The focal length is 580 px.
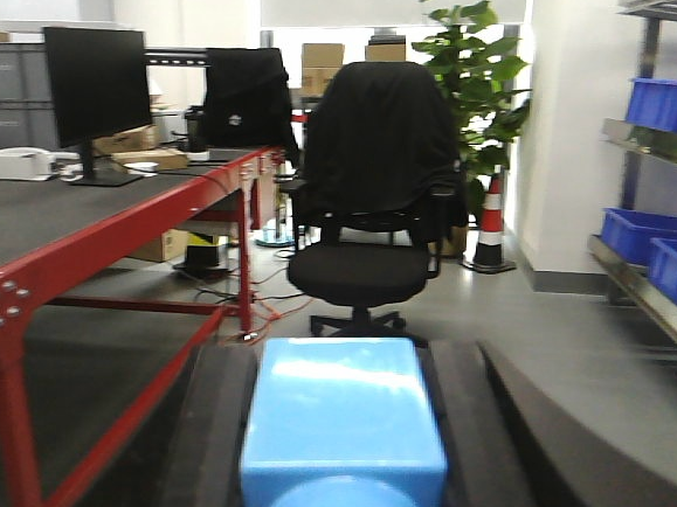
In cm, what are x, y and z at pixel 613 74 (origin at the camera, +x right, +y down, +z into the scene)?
(120.1, -78.7, 252.7)

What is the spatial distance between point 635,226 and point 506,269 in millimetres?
970

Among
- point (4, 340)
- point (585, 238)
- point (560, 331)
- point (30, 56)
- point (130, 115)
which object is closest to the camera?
point (4, 340)

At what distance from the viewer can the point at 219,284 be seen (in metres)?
3.008

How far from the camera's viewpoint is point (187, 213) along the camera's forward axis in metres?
1.768

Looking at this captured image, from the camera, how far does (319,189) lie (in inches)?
88.59

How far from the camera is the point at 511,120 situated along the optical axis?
319.9 cm

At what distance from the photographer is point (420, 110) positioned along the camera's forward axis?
2.168 meters

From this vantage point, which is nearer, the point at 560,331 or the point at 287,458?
the point at 287,458

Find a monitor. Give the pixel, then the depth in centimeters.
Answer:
(89, 83), 167.4 centimeters

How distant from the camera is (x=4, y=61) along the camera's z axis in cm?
220.3

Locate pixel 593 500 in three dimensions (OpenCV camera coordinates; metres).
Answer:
(0.028, 0.028, 0.066)

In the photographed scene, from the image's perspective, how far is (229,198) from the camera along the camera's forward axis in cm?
227.8

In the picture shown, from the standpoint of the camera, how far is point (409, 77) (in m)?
2.186

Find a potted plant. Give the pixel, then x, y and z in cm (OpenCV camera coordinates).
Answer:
[476, 74], at (75.6, -98.6, 315.0)

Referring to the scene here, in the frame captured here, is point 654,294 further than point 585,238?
No

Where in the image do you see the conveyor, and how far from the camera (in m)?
[32,217], 1.406 m

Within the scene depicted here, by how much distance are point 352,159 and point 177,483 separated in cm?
218.4

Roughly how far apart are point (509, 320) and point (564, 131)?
2.969ft

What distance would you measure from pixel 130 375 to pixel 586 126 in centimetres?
220.0

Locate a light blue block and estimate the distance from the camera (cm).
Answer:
[344,423], 8.7 cm
